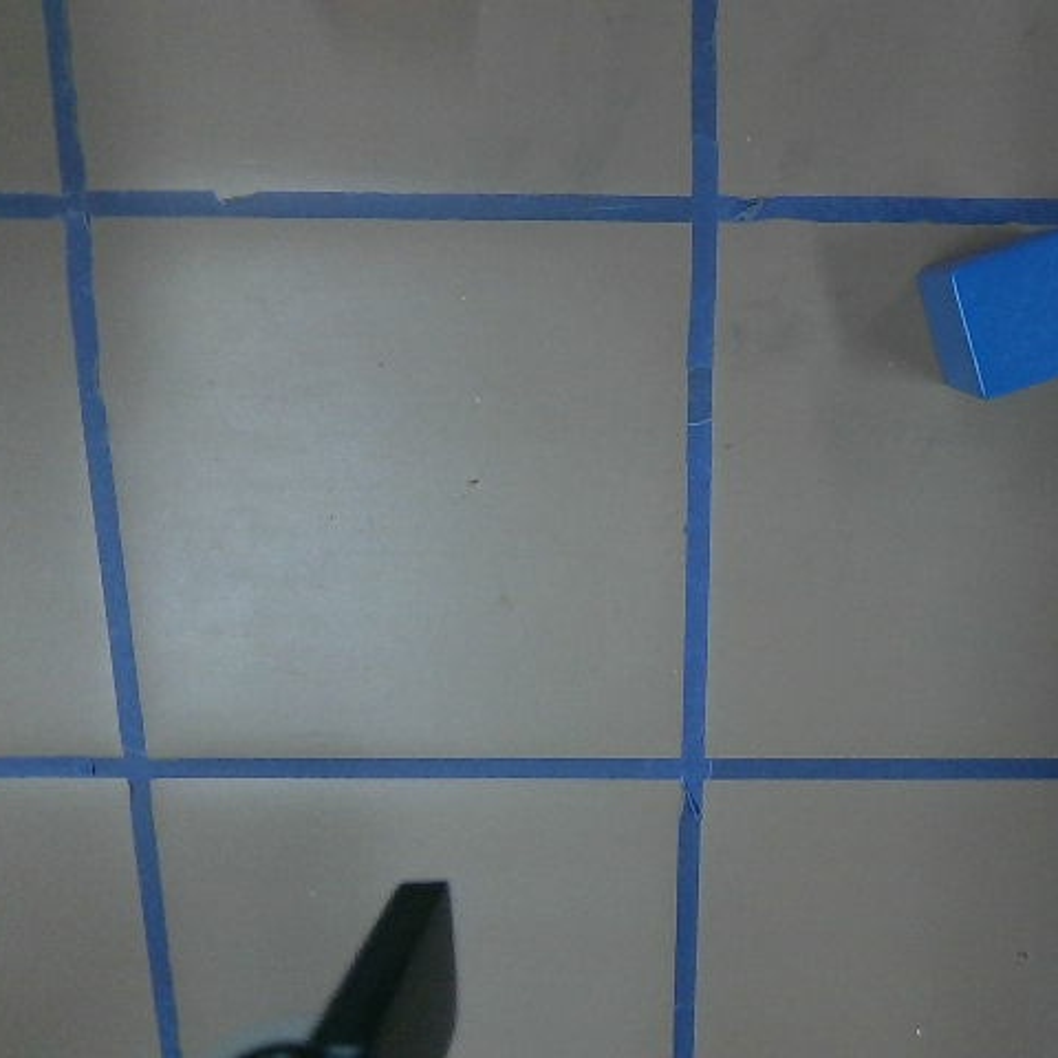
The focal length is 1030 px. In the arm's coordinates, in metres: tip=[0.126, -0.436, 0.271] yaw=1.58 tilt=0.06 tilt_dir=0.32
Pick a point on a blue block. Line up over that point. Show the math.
Blue block: pixel (1017, 320)
Where the gripper would land: (699, 557)
Offset right in the image ~ 0.114 m
Offset up in the image ~ 0.094 m
Image right, in the arm's axes = (cos(yaw), sin(yaw)) = (cos(1.58), sin(1.58)) = (-0.009, 1.000)
Image up, in the arm's axes = (-sin(yaw), cos(yaw)) = (-1.000, -0.009)
Move = offset right * image right + offset up * image up = 0.114 * (-0.009, 1.000) + 0.094 * (-1.000, -0.009) = (-0.095, 0.113) m
Goal = tip + move = (0.126, -0.436) + (-0.095, 0.113) = (0.031, -0.323) m
Length of the move = sqrt((-0.095)**2 + 0.113**2) = 0.148 m
Already lined up (within 0.02 m)? 0.148 >= 0.02, so no
